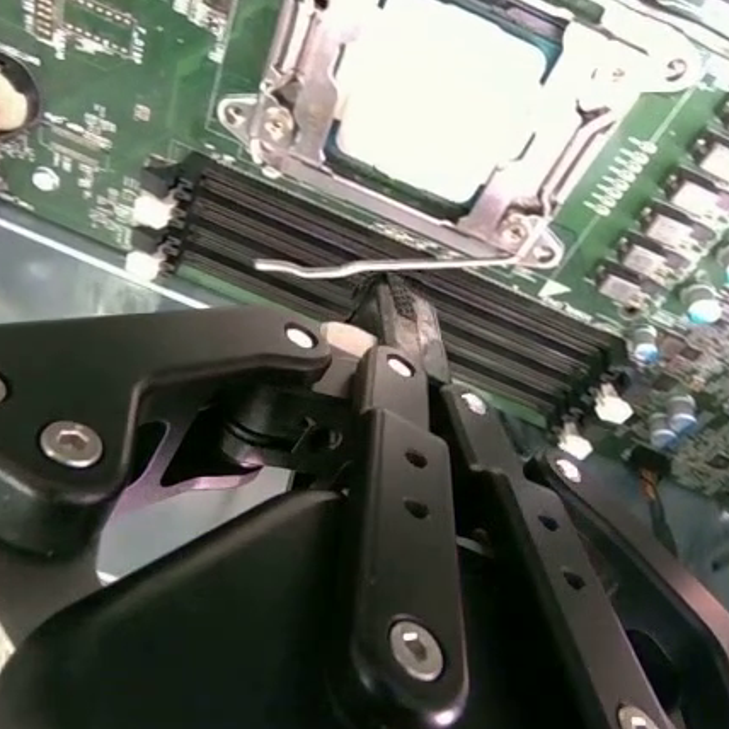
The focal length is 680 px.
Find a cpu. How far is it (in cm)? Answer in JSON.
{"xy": [447, 97], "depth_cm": 16.2}
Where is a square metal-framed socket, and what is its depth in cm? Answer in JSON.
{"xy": [297, 87], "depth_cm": 17.0}
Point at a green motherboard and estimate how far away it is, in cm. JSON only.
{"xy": [75, 62], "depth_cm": 18.5}
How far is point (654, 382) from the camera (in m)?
0.217
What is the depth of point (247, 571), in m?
0.074
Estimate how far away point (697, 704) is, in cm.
8.9
